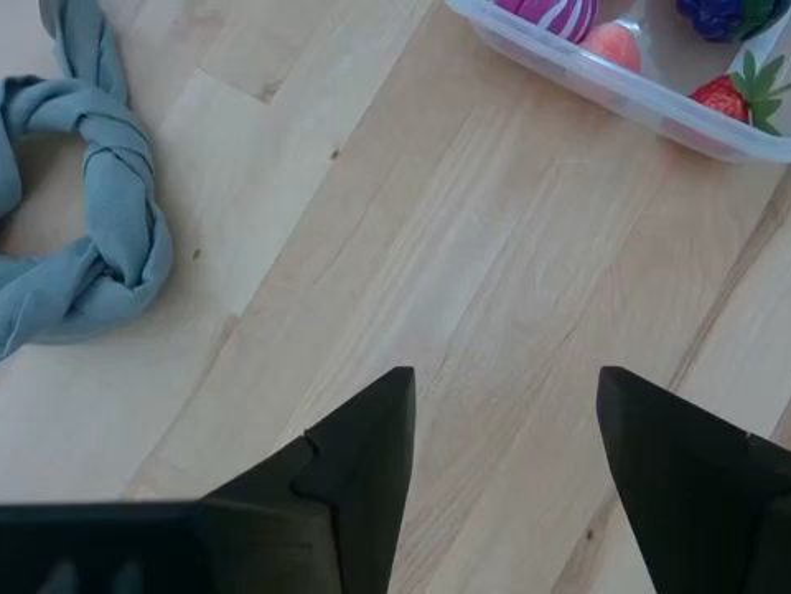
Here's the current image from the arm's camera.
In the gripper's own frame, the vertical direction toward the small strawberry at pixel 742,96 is up.
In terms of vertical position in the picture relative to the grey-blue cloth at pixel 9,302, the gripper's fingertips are further down.
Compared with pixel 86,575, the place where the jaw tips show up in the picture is higher.
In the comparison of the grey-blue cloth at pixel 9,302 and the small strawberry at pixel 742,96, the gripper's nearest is the small strawberry.
